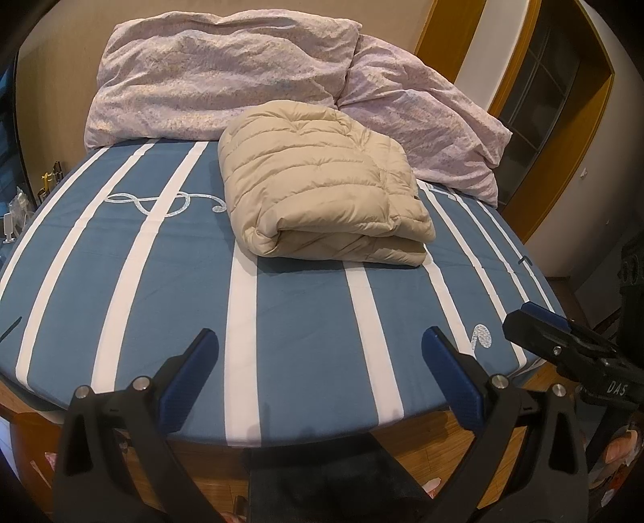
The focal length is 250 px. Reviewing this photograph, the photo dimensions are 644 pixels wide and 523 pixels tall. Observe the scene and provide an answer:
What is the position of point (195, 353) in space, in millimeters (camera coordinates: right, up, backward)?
(-49, -36, -83)

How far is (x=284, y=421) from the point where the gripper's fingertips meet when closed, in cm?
10.6

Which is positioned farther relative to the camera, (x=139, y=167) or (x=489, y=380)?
(x=139, y=167)

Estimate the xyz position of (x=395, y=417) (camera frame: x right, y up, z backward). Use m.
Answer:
(0.070, -0.145, -0.191)

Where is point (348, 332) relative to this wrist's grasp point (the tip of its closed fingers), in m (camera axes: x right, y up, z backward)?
(0.028, -0.037, -0.112)

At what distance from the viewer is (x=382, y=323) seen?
262mm

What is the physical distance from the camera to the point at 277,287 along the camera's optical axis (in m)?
0.26

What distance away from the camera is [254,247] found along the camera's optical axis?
0.827 ft

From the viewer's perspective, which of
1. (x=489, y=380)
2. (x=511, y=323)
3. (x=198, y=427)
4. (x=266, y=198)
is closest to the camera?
(x=489, y=380)

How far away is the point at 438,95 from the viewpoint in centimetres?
48.1

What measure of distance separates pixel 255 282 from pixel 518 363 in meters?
0.40

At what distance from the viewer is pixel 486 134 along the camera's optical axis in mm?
552

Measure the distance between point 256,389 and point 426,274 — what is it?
10.80 inches

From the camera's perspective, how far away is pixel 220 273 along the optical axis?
0.25m

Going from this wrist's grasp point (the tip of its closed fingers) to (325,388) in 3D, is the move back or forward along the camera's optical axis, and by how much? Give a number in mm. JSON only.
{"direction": "forward", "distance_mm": 67}

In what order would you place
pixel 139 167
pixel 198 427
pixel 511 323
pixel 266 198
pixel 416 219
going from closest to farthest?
pixel 511 323 → pixel 198 427 → pixel 266 198 → pixel 416 219 → pixel 139 167

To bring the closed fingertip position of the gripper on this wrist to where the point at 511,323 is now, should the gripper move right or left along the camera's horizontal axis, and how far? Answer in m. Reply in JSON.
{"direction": "right", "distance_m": 0.109}

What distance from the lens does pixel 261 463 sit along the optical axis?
1.054ft

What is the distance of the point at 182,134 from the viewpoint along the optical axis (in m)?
0.42

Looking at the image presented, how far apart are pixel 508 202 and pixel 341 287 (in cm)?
185.6

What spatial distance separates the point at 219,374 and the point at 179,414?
0.13 metres

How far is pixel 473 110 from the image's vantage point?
1.706 ft

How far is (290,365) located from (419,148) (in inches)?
22.92

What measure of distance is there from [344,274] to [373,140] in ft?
0.88

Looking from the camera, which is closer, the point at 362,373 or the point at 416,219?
the point at 362,373

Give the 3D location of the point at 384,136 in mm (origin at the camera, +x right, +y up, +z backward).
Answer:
(121, 239, -417)

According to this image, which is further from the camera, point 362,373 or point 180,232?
point 180,232
